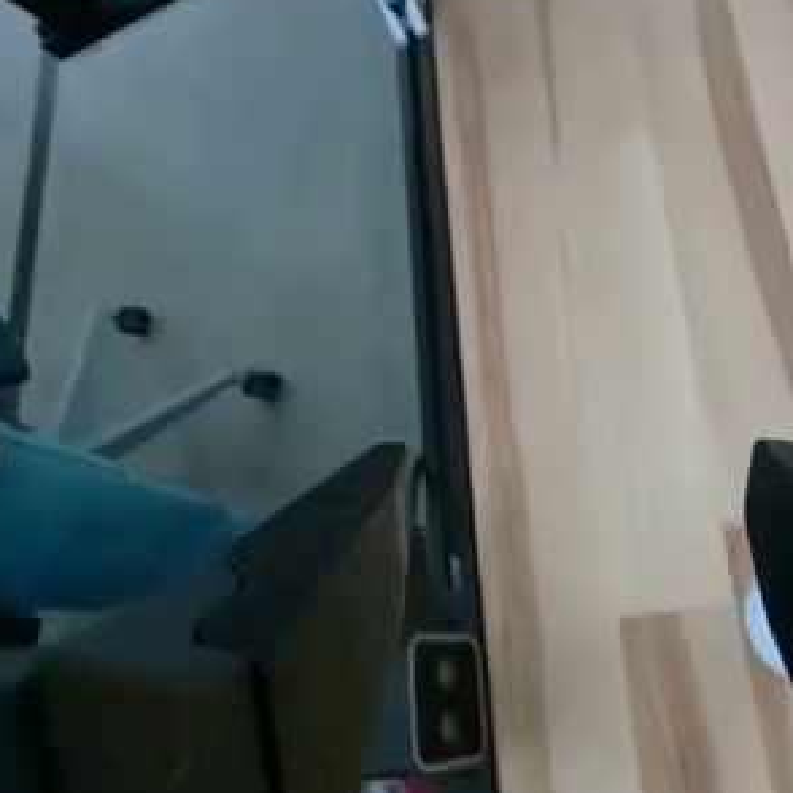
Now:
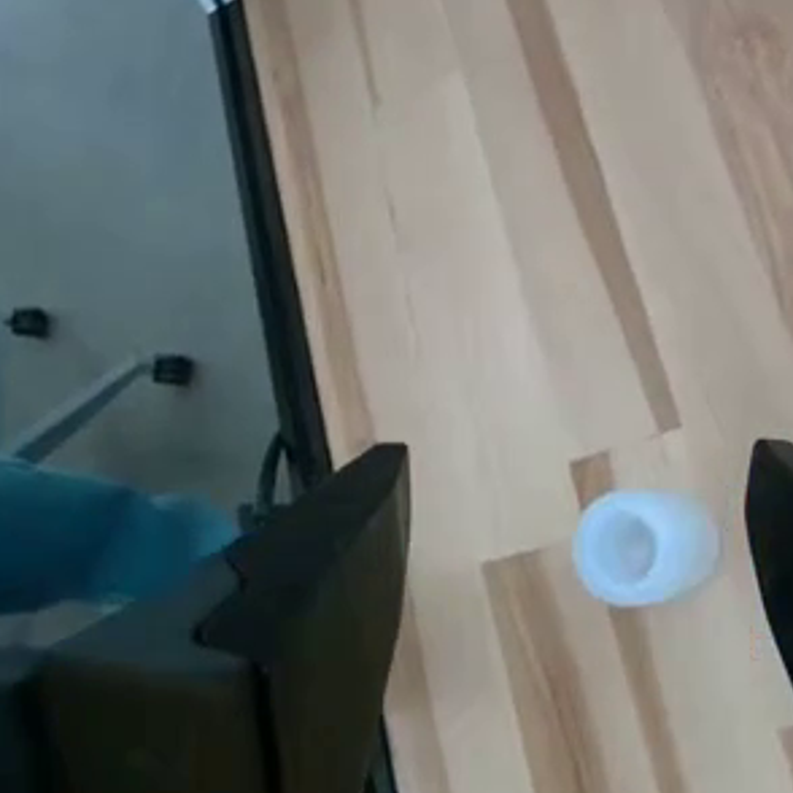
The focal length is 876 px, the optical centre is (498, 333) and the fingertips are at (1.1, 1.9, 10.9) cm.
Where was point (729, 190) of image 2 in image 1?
out of view
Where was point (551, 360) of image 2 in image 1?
[715, 419]
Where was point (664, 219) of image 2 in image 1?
out of view
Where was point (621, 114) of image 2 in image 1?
out of view
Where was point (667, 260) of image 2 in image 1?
out of view
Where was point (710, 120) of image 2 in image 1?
out of view
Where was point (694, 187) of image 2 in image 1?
out of view
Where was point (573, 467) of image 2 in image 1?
[726, 530]
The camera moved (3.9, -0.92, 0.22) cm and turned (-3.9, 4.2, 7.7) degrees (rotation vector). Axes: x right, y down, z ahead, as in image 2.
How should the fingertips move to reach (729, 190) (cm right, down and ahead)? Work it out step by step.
Same point in image 1: out of view, so can't triangulate
Depth ≈ 31.3 cm
Right of the camera = (x - centre x) * depth / focal length = (729 - 498) * 31.3 / 876 = 8.3 cm
Down from the camera = (y - centre y) * depth / focal length = (190 - 333) * 31.3 / 876 = -5.1 cm
Offset = (right, down, depth) - fingertips = (8.3, -5.1, 31.3) - (1.1, 1.9, 10.9) = (7.2, -7.0, 20.4) cm
Between the fingers? no
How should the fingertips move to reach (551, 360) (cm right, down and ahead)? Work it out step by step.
Same point in image 1: (715, 419)
Lens distortion: small
Without the rotation = (715, 419) rotated by (3.9, -4.2, -7.7) degrees = (653, 333)
Disparity in x = 653 - 551 = 102 px
Pixels from centre = 653 - 498 = 155 px
Depth = (focal length * move right - pixels from centre * move ahead) / disparity = (876 * 3.9 - 155 * 0.22) / 102 = (3416.4 - 34.1) / 102 = 3382.3 / 102 = 33.2 cm
Right of the camera = (x - centre x) * depth / focal length = (551 - 498) * 33.2 / 876 = 2.0 cm
Down from the camera = (y - centre y) * depth / focal length = (360 - 333) * 33.2 / 876 = 1.0 cm
Offset = (right, down, depth) - fingertips = (2.0, 1.0, 33.2) - (1.1, 1.9, 10.9) = (0.9, -0.9, 22.3) cm
Between the fingers? no
